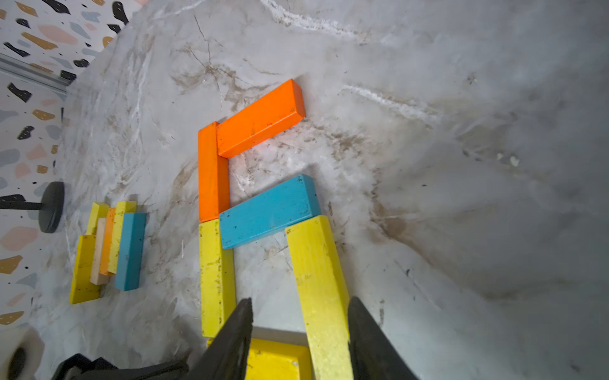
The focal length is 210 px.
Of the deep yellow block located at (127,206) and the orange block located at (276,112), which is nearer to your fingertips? The orange block.
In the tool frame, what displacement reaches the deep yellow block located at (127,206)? Left by 23.6 cm, down by 6.2 cm, forward by 18.4 cm.
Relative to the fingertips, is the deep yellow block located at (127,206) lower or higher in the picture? Higher.
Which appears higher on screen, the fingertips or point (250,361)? The fingertips.
